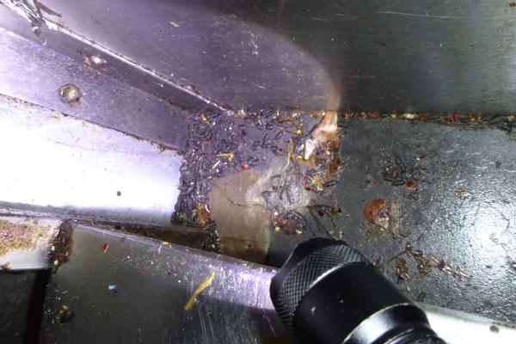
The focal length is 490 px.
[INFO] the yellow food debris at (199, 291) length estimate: 0.021 m.
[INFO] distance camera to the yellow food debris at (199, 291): 0.218 m.
